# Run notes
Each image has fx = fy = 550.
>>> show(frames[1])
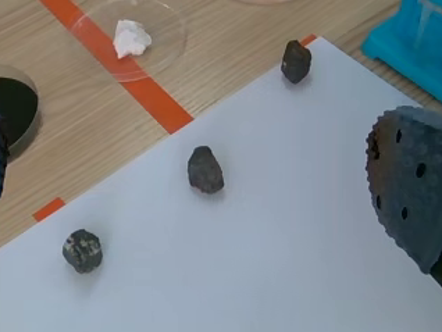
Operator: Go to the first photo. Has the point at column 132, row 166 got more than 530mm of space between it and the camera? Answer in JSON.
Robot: {"answer": false}
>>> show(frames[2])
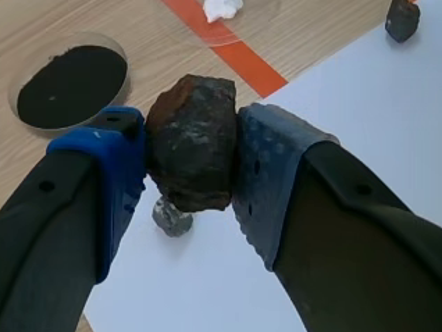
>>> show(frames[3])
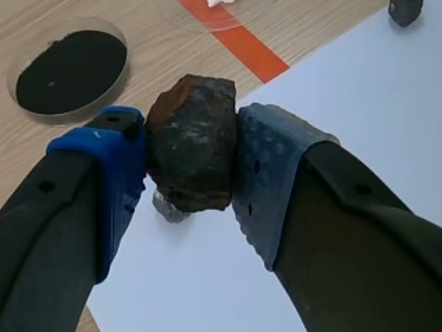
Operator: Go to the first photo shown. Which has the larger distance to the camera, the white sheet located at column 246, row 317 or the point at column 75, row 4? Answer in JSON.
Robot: {"answer": "point at column 75, row 4"}
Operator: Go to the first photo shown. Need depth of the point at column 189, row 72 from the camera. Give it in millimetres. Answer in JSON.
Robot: {"answer_mm": 388}
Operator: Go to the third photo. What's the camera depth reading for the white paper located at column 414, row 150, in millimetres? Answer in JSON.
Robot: {"answer_mm": 309}
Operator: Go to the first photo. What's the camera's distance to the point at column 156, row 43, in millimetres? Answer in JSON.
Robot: {"answer_mm": 404}
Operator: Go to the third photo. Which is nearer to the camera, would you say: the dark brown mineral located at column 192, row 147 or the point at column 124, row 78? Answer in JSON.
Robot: {"answer": "dark brown mineral located at column 192, row 147"}
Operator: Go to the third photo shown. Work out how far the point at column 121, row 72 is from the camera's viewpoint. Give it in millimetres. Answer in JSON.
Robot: {"answer_mm": 359}
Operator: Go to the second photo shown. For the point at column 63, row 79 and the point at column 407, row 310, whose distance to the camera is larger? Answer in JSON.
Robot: {"answer": "point at column 63, row 79"}
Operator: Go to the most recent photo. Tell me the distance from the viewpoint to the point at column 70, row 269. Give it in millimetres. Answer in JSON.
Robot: {"answer_mm": 104}
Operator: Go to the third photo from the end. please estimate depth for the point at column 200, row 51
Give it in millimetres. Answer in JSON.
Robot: {"answer_mm": 399}
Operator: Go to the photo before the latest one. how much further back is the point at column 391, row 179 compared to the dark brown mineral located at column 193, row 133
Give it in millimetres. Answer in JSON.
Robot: {"answer_mm": 172}
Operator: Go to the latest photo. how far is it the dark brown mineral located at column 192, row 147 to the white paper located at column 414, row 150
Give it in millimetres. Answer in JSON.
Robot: {"answer_mm": 205}
